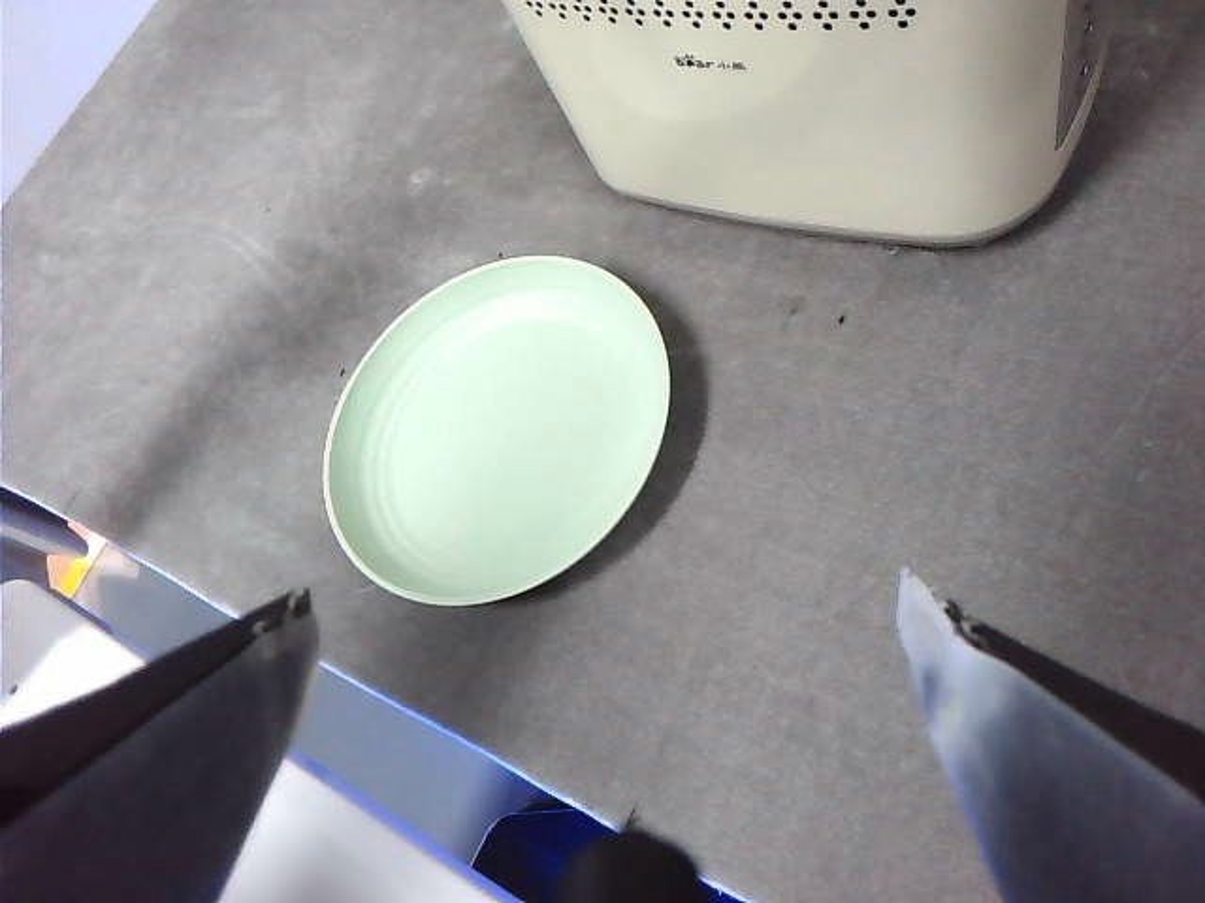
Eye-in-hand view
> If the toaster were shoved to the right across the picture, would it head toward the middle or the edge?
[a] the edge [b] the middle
a
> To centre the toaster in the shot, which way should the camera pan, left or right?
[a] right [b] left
a
